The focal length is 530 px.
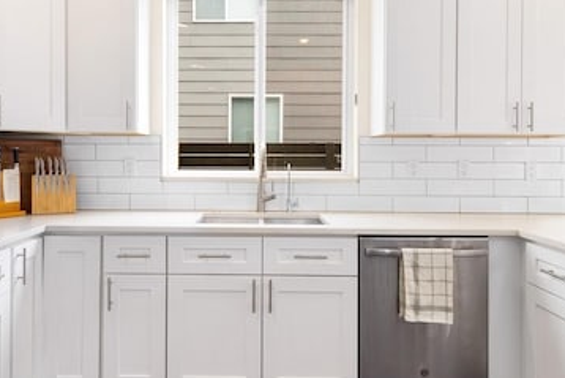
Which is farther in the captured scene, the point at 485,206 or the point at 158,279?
the point at 485,206

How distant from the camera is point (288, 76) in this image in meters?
3.26

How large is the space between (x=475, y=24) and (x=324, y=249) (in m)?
1.41

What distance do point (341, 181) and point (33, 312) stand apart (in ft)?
5.81

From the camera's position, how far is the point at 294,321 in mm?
2544

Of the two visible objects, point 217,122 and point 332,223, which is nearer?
point 332,223

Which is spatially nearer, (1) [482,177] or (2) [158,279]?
(2) [158,279]

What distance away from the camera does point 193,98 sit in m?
3.24

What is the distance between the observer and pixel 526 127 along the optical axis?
283cm

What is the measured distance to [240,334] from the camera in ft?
8.32

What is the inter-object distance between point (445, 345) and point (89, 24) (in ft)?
7.84

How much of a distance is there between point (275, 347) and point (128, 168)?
1344 mm

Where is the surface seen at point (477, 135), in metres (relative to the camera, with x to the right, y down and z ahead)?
(1.03, -0.29, 2.88)

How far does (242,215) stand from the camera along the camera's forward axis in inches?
120

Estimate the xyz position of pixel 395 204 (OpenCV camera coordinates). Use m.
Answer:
(0.65, 0.09, 3.17)

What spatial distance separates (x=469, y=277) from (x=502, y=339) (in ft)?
1.08

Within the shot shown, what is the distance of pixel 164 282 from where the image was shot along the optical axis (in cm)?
251

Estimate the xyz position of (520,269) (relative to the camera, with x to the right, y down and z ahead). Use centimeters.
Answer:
(111, 37, 260)

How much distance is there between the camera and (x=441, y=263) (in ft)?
8.26

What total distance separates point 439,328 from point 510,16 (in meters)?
1.61

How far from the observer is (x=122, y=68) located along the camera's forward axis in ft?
8.94
